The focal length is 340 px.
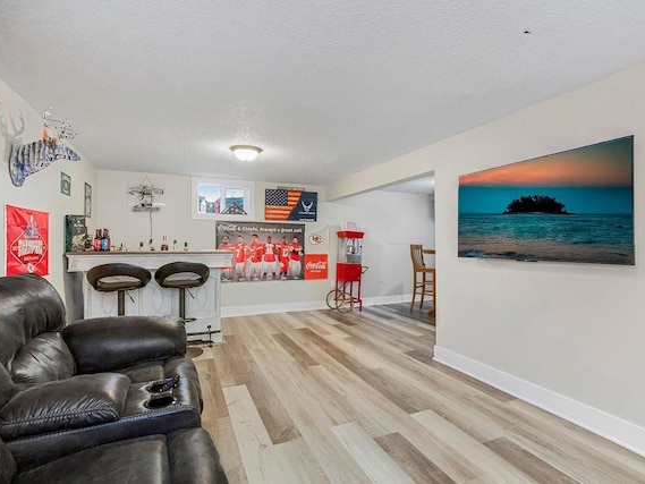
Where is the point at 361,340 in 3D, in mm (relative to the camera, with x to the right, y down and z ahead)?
(482, 1236, 4212)

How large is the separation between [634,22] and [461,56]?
75 centimetres

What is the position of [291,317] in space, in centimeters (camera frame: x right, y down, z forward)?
(-50, 124, 546)

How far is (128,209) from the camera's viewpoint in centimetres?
501

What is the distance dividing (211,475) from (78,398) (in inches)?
23.3

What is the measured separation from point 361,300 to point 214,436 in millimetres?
4262

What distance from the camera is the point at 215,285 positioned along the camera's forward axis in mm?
4250

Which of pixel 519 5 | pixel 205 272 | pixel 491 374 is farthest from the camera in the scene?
pixel 205 272

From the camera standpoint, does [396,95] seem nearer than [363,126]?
Yes

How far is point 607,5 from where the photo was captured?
148 centimetres

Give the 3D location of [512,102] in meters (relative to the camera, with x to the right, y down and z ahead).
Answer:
(1.43, -1.05, 2.53)

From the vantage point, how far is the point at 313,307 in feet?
20.2

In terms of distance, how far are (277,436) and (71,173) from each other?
11.3 feet

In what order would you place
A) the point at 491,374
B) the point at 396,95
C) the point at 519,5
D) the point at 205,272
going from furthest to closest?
1. the point at 205,272
2. the point at 491,374
3. the point at 396,95
4. the point at 519,5

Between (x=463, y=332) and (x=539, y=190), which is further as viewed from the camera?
(x=463, y=332)

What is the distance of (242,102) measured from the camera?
2.53 metres

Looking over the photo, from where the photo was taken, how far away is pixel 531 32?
5.48 feet

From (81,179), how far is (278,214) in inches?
113

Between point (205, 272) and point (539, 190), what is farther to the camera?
point (205, 272)

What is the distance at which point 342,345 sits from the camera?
402cm

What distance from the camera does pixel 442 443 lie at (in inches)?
80.6

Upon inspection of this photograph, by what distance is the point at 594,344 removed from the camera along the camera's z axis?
224 cm

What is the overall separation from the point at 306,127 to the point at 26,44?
6.32ft
